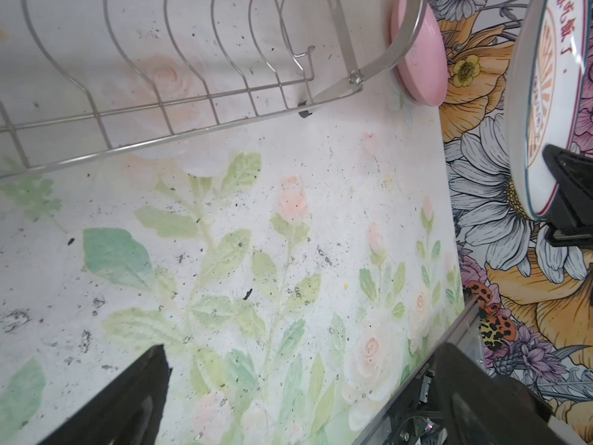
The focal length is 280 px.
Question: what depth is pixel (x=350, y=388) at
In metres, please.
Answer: 0.346

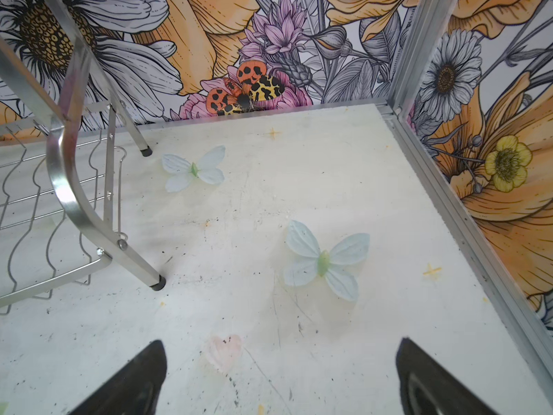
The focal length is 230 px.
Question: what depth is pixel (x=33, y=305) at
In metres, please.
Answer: 0.262

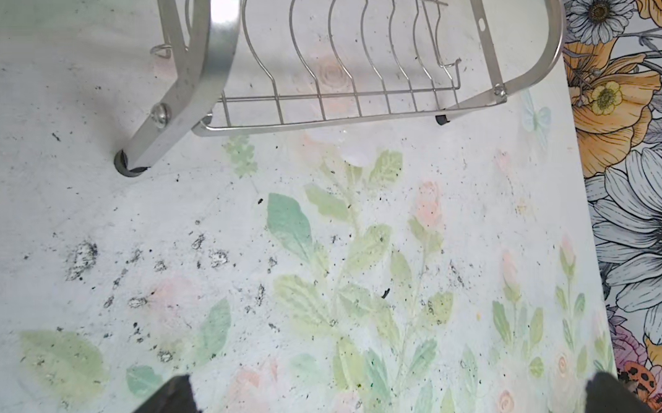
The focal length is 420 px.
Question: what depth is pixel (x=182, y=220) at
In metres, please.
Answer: 0.269

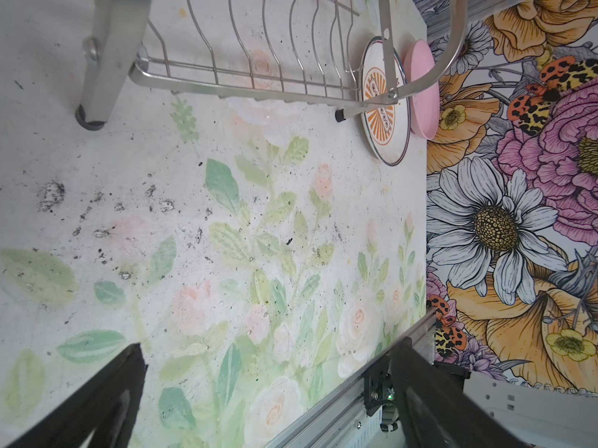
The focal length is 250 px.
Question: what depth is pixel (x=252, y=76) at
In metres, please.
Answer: 0.241

